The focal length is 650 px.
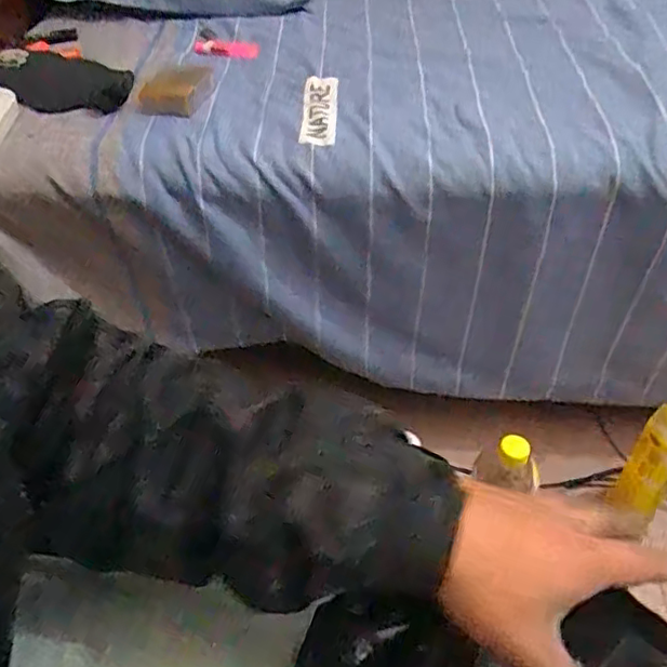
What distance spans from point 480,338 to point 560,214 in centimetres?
19.4

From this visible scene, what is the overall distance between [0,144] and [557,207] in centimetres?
56.3

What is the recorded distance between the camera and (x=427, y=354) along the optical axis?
81.6 centimetres

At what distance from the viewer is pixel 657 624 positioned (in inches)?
18.35

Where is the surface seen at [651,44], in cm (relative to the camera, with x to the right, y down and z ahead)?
(37.5, -34.1, 76.5)

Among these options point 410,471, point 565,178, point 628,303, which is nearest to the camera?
point 410,471

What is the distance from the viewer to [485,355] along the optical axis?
0.80 m

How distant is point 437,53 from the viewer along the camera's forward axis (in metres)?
0.80

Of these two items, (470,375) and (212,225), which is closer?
(212,225)

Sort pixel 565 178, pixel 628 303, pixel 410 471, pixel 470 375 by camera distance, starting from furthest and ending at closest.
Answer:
pixel 470 375 → pixel 628 303 → pixel 565 178 → pixel 410 471

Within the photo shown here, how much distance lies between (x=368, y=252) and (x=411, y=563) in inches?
17.05

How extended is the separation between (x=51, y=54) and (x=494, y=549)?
752 mm

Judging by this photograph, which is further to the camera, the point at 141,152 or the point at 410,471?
the point at 141,152

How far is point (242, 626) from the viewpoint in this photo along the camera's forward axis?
0.40m

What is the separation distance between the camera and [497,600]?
31.2cm

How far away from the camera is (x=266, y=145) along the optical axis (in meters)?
0.67

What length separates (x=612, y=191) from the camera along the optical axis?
615 mm

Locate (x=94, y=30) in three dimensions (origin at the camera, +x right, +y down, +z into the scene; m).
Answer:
(-0.311, -0.394, 0.826)

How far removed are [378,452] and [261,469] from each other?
0.195 feet

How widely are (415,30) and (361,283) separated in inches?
14.37

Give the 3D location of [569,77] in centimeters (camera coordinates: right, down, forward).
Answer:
(26.6, -28.9, 73.1)

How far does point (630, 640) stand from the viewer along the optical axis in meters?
0.47

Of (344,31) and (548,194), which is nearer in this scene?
(548,194)
